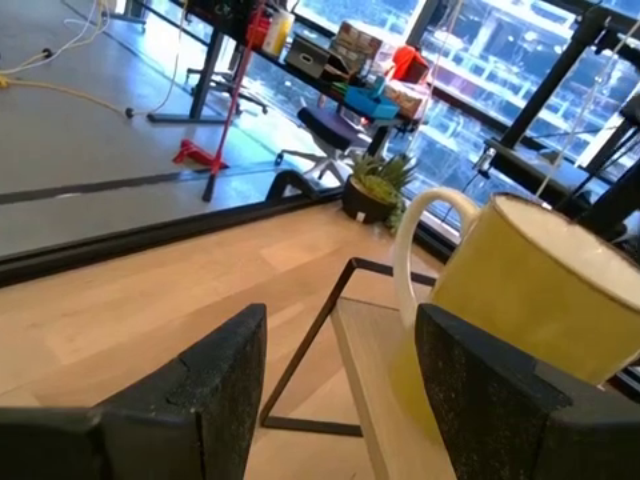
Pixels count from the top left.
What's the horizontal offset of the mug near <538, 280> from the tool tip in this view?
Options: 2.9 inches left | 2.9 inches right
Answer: 2.9 inches right
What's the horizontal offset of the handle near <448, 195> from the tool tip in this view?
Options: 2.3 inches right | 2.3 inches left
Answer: 2.3 inches right
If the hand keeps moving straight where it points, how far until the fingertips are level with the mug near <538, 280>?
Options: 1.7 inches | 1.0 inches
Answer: 1.7 inches
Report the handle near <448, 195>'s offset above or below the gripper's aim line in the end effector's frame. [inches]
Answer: 0.3 inches up
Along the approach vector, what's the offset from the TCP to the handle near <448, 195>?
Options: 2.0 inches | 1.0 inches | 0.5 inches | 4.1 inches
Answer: 4.1 inches
